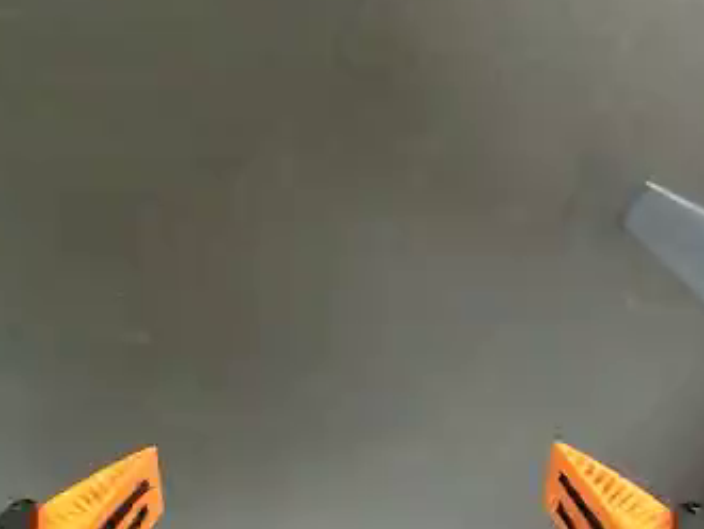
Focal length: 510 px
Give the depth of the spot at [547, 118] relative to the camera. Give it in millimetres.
166 millimeters
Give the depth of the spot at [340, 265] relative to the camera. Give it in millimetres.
191 millimeters
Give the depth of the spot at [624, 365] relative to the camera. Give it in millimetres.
216 millimeters
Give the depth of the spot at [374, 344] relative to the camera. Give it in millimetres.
209 millimeters
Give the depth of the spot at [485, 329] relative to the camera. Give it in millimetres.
206 millimeters
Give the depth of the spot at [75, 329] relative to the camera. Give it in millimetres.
207 millimeters
